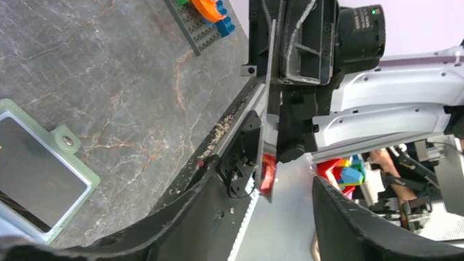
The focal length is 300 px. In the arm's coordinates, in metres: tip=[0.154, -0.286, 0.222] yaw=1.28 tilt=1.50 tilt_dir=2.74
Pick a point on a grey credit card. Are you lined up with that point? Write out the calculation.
Grey credit card: pixel (20, 172)
Where the gripper would land if it went straight down: (52, 240)
Error right in the image ≈ -0.042 m
Error up in the image ≈ 0.044 m
Image right, in the arm's axes = (cos(yaw), sin(yaw)) = (cos(1.28), sin(1.28)) = (0.287, 0.958)
Image up, in the arm's axes = (-sin(yaw), cos(yaw)) = (-0.958, 0.287)
Move = error right * image right + error up * image up = -0.042 * (0.287, 0.958) + 0.044 * (-0.958, 0.287) = (-0.054, -0.028) m
New position = tip + move = (0.154, -0.286) + (-0.054, -0.028) = (0.100, -0.314) m
Distance to move = sqrt((-0.054)^2 + (-0.028)^2) = 0.061 m
Lined up (within 0.02 m)? 0.061 >= 0.02, so no
